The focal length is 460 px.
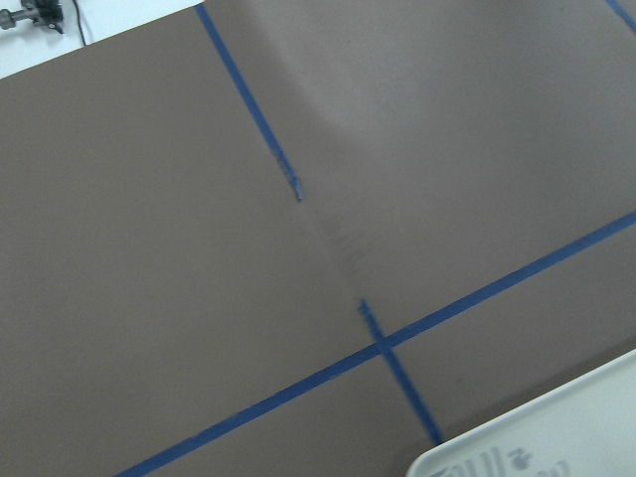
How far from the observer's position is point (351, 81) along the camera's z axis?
0.457 meters

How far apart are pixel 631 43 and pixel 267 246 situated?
16.48 inches

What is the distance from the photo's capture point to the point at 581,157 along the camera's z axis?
42.5 centimetres

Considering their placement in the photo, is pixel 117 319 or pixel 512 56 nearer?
pixel 117 319

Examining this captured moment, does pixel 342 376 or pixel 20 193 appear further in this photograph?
pixel 20 193

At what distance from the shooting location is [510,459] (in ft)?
1.148

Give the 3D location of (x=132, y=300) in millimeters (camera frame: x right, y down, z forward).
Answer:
(-160, 51, 399)

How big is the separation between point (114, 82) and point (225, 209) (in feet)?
0.600

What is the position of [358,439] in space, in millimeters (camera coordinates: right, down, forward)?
(31, 154, 359)

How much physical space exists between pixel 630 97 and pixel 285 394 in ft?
1.394

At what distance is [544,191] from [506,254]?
72 mm

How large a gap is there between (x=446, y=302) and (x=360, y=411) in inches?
4.50

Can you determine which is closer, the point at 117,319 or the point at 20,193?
the point at 117,319

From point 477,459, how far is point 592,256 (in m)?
0.197

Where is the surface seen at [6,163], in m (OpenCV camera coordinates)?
(-0.299, -0.075, 0.442)

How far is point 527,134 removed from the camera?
0.434 metres

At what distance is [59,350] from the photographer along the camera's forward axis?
0.389 m

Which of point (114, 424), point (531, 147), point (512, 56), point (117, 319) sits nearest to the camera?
point (114, 424)

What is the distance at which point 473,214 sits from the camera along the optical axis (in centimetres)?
41.1

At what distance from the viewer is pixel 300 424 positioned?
36.4 centimetres

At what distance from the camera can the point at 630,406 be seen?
0.358 meters

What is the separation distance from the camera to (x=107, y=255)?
412mm

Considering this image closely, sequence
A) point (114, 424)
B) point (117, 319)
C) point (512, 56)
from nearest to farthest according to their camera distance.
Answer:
point (114, 424), point (117, 319), point (512, 56)
